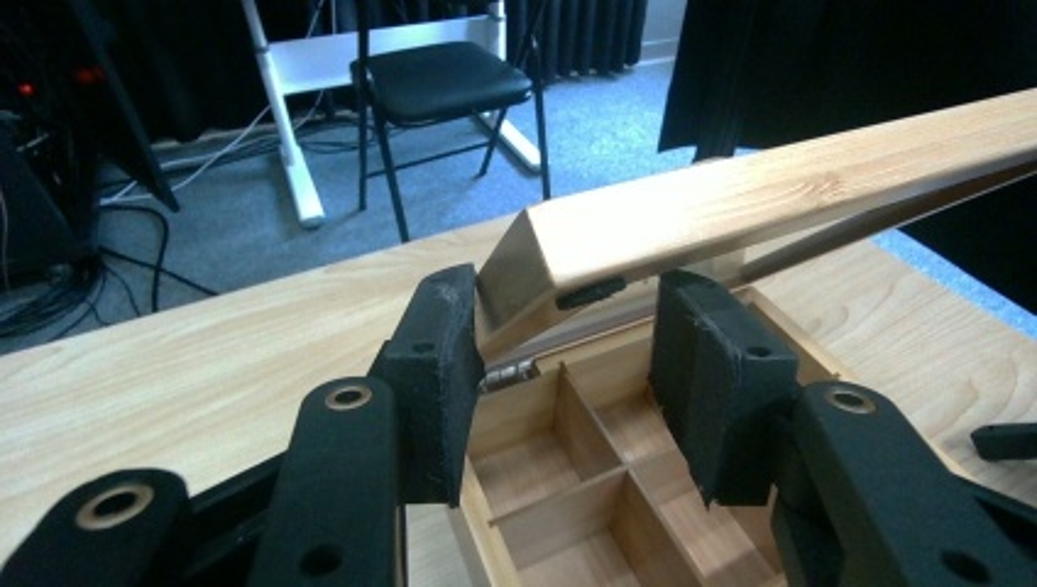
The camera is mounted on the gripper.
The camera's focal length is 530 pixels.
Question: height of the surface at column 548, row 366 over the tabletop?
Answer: 0.072 m.

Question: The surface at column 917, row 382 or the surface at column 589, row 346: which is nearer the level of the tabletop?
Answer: The surface at column 917, row 382.

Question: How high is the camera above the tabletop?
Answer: 0.305 m.

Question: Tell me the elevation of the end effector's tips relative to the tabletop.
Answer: 0.223 m.

